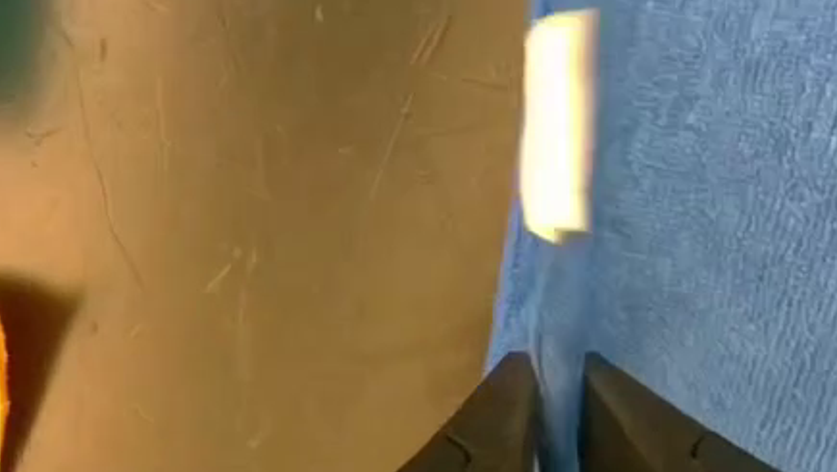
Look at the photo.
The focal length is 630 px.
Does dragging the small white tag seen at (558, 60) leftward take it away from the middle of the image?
no

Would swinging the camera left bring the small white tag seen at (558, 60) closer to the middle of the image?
no

